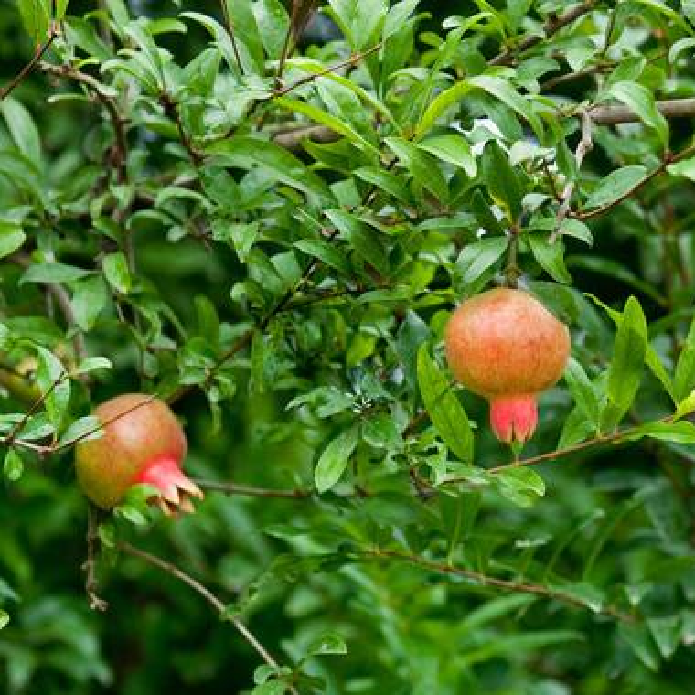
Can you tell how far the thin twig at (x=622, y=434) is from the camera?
111cm

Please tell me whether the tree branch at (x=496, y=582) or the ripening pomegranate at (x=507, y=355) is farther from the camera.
the tree branch

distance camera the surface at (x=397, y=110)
112cm

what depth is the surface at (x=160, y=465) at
114cm

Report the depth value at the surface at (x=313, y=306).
117cm

